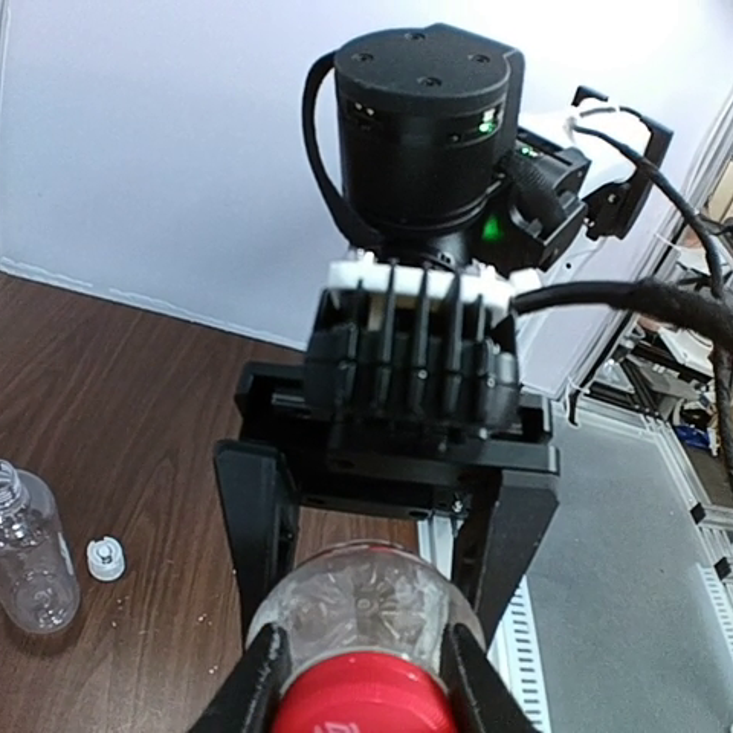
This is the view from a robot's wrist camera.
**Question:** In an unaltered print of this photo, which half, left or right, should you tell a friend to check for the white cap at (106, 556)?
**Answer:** left

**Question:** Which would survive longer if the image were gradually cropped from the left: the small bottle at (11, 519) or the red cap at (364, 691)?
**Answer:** the red cap

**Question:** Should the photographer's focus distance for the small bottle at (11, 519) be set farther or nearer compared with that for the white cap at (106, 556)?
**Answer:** nearer

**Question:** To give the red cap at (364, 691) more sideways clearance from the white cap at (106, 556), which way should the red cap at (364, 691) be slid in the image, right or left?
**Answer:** right

